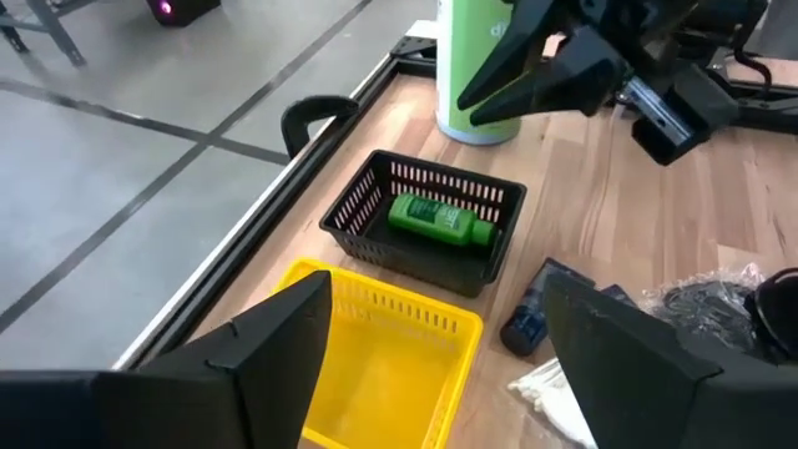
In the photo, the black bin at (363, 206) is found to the left of the gripper.
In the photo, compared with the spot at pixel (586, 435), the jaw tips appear higher.
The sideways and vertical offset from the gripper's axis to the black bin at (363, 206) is 49 mm left and 61 mm down.
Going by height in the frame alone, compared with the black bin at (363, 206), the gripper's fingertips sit lower.
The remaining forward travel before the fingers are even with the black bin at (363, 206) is 285 mm.
